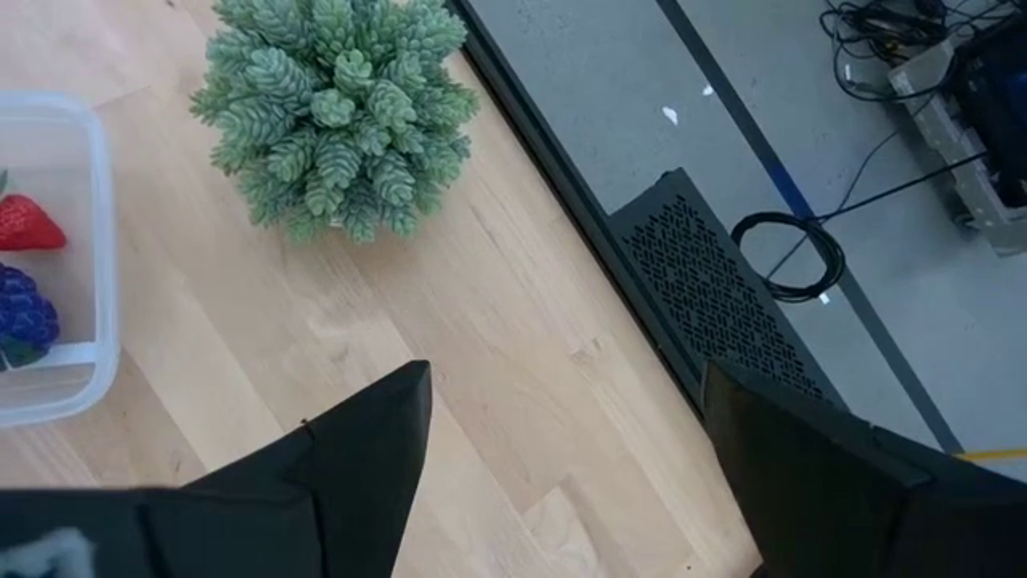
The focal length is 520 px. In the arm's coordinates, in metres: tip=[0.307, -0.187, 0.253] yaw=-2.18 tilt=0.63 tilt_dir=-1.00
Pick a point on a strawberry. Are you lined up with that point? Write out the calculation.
Strawberry: pixel (29, 232)
Where the gripper would land if lowered vertically: (429, 399)
Error right in the image ≈ -0.230 m
Error up in the image ≈ 0.090 m
Image right, in the arm's axes = (cos(yaw), sin(yaw)) = (cos(-2.18), sin(-2.18)) = (-0.572, -0.820)
Image up, in the arm's axes = (-sin(yaw), cos(yaw)) = (0.820, -0.572)
Move = error right × image right + error up × image up = -0.230 × (-0.572, -0.820) + 0.090 × (0.820, -0.572) = (0.205, 0.137) m
Goal = tip + move = (0.307, -0.187) + (0.205, 0.137) = (0.512, -0.050) m
Distance to move = √(0.205² + 0.137²) = 0.247 m
Lined up (within 0.02 m)? 0.247 ≥ 0.02, so no
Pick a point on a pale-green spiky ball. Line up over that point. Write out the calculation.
Pale-green spiky ball: pixel (332, 101)
Where the gripper would land if lowered vertically: (429, 399)
Error right in the image ≈ -0.064 m
Error up in the image ≈ 0.131 m
Image right, in the arm's axes = (cos(yaw), sin(yaw)) = (cos(-2.18), sin(-2.18)) = (-0.572, -0.820)
Image up, in the arm's axes = (-sin(yaw), cos(yaw)) = (0.820, -0.572)
Move = error right × image right + error up × image up = -0.064 × (-0.572, -0.820) + 0.131 × (0.820, -0.572) = (0.144, -0.022) m
Goal = tip + move = (0.307, -0.187) + (0.144, -0.022) = (0.451, -0.209) m
Distance to move = √(0.144² + (-0.022)²) = 0.146 m
Lined up before the move (within 0.02 m)? 0.146 ≥ 0.02, so no
